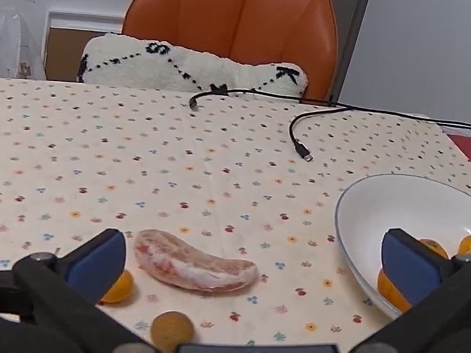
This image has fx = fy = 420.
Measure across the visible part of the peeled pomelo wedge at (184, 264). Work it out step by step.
Physical size ≈ 8.4 cm
Endpoints: (133, 246), (248, 287)
Apparent size = sqrt((248 - 133)^2 + (287 - 246)^2) = 122 px
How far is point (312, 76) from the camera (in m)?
0.843
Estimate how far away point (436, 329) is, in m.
0.064
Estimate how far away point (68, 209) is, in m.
0.304
